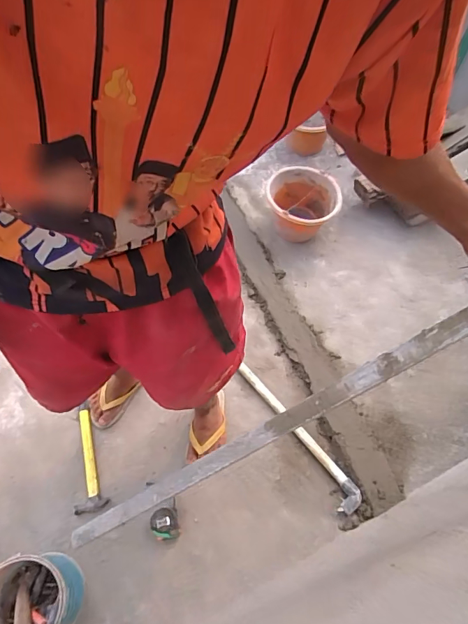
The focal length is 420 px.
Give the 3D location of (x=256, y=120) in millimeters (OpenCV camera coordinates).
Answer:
(14, -119, 264)

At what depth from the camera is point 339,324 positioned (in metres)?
1.416

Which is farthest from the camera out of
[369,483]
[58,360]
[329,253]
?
[329,253]

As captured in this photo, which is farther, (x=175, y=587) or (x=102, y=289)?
(x=175, y=587)

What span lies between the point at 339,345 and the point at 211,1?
1.261 m

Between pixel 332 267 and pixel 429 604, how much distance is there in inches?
46.42

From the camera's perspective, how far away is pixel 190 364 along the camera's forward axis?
68.8cm

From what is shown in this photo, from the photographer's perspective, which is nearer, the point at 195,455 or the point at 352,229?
the point at 195,455

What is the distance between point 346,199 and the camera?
1663 mm

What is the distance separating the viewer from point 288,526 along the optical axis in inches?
44.35

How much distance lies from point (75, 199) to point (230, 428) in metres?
1.069

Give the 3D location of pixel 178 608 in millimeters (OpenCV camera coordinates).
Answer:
(-133, 714, 1021)

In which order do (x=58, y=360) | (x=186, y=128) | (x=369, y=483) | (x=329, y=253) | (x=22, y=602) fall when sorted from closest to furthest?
(x=186, y=128) → (x=58, y=360) → (x=22, y=602) → (x=369, y=483) → (x=329, y=253)

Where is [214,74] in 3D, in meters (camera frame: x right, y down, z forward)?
(-0.010, -0.124, 0.221)

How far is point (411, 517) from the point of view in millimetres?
913

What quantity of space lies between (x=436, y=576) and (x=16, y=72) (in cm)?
61.7

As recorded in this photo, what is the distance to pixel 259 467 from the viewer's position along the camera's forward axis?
1198mm

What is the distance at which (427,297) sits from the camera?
4.717ft

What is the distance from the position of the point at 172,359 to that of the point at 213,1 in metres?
0.515

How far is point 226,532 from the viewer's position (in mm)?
1128

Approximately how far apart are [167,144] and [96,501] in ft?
3.616

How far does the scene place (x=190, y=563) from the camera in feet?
3.520

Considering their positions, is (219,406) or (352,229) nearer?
(219,406)
